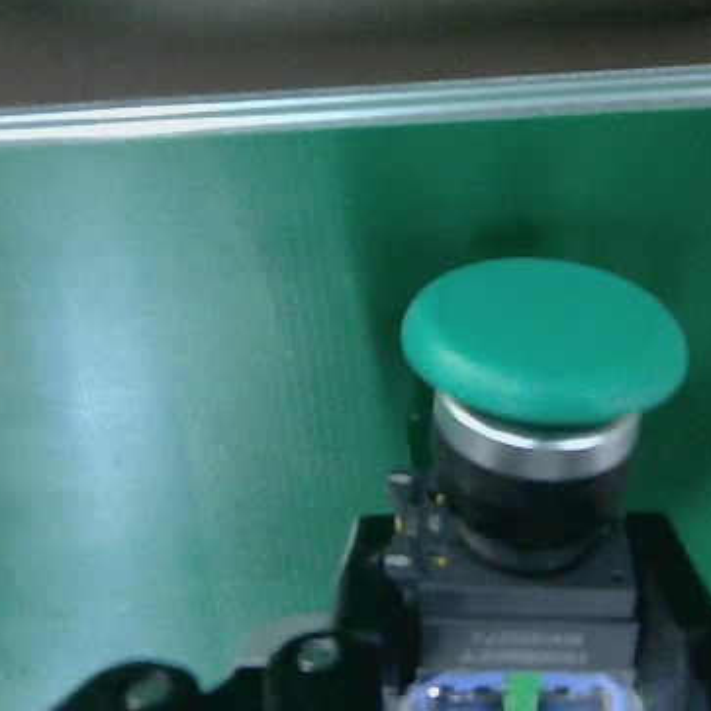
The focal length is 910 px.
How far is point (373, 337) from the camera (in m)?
0.15
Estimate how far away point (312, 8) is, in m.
0.20
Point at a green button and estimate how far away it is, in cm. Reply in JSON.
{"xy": [549, 343], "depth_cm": 12.7}
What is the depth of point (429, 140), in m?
0.14
